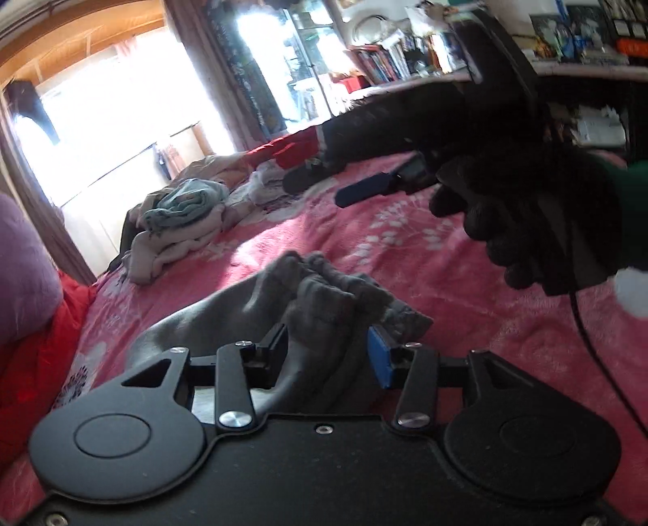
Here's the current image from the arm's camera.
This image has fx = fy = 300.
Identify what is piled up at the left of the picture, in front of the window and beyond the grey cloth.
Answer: It is a pile of clothes or cloths, with a light blue-green one on top.
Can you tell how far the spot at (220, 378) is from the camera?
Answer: 7.7 centimetres.
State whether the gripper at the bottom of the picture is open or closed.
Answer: Open
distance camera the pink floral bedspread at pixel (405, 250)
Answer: 31.7 centimetres.
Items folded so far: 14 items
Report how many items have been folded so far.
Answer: 14 items
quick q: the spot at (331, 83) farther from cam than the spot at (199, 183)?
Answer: Yes.
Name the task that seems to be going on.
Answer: Folding or tidying laundry
